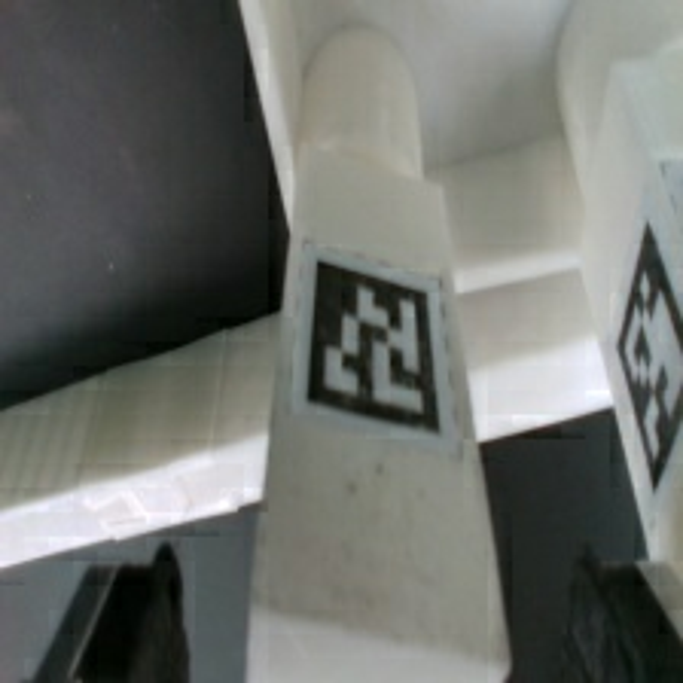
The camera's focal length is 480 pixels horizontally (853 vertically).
**So how far away from us is the point at x=516, y=245 in this picture? Roughly is fine. Tell me briefly.**
Maybe 13 centimetres.

**Calculate the distance from the point at x=126, y=285 to the point at x=641, y=28. Roughly is fine. Tell me briefly.**
Somewhere around 16 centimetres.

**Looking at this photo, what's the depth of the point at x=16, y=83? Roughly is fine. Tell me briefly.**
Close to 14 centimetres.

